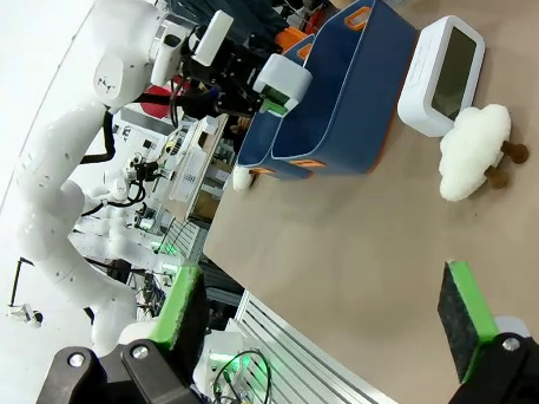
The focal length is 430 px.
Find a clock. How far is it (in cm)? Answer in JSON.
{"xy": [446, 62], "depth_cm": 45.5}
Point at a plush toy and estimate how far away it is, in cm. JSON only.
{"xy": [475, 144], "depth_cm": 39.7}
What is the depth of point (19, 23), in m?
3.943
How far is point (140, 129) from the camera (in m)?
4.169
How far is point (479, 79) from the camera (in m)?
0.482
